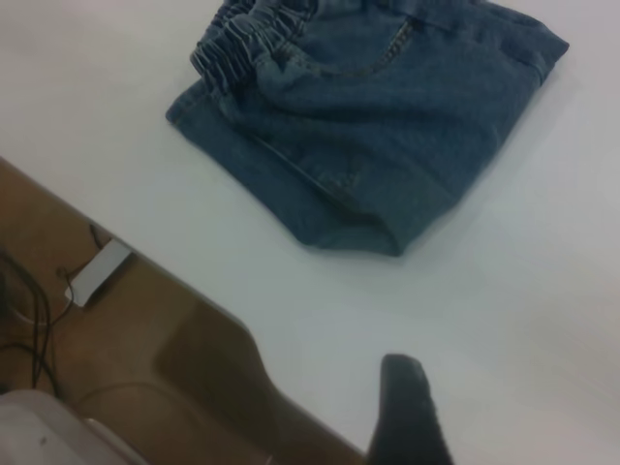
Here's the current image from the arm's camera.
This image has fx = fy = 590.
measured depth of the small white block near (97, 273)	121.6 cm
distance from camera to the point at (557, 263)	43.4 cm
nearest to cam (the point at (420, 450)|the point at (354, 341))	The point at (420, 450)
nearer the camera, the point at (212, 442) or the point at (593, 435)	The point at (593, 435)
the point at (327, 256) observed depth	44.2 cm
the point at (428, 361) camera range	40.4 cm
Euclidean the point at (420, 450)–the small white block near (97, 273)	121.0 cm
